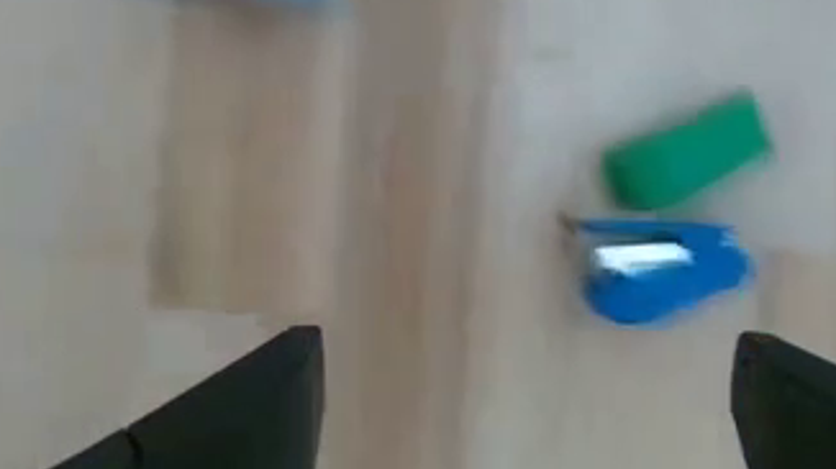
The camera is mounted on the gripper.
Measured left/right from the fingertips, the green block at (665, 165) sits 3.8 centimetres right.
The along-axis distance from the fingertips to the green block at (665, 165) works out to 9.0 centimetres.
